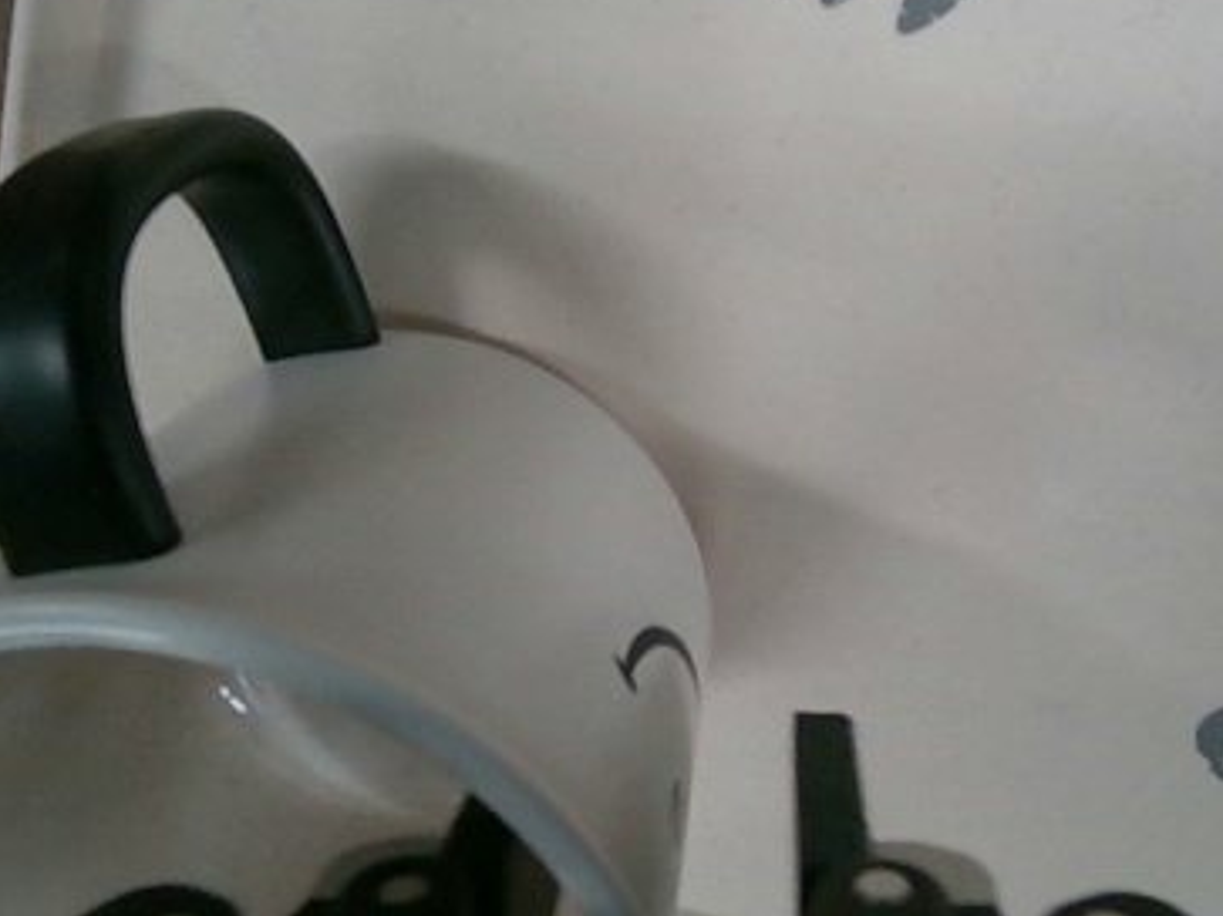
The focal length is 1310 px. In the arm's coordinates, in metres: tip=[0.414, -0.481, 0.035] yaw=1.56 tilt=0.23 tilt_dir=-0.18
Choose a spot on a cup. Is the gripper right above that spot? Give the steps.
Cup: at (392, 631)
Spot straight below the gripper: (673, 834)
Offset right in the picture ≈ -0.020 m
Offset up in the picture ≈ 0.051 m
Picture right, in the arm's axes = (cos(yaw), sin(yaw)) = (cos(1.56), sin(1.56)) = (0.011, 1.000)
Picture up, in the arm's axes = (-sin(yaw), cos(yaw)) = (-1.000, 0.011)
Move = offset right × picture right + offset up × picture up = -0.020 × (0.011, 1.000) + 0.051 × (-1.000, 0.011) = (-0.051, -0.019) m
New position = tip + move = (0.414, -0.481) + (-0.051, -0.019) = (0.363, -0.500) m
Length of the move = √((-0.051)² + (-0.019)²) = 0.054 m
Lined up (within 0.02 m)? 0.054 ≥ 0.02, so no
